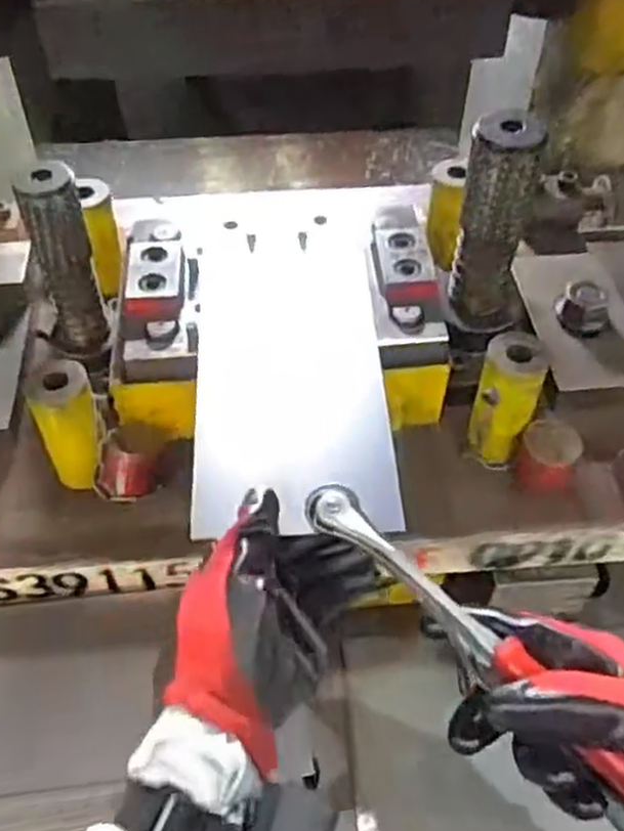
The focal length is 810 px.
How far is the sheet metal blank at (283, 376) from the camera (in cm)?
55.8
